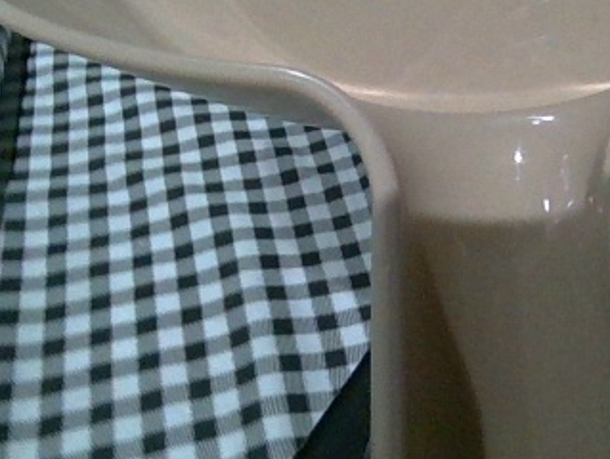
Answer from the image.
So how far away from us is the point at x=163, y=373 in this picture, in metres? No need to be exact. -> 0.36 metres.
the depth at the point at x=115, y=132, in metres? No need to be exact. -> 0.48 metres.
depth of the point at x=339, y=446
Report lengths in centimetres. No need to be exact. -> 8 centimetres.
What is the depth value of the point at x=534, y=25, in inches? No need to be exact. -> 6 inches.
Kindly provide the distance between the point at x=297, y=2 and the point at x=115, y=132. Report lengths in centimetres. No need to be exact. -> 33 centimetres.
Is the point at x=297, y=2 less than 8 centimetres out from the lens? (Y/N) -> N.
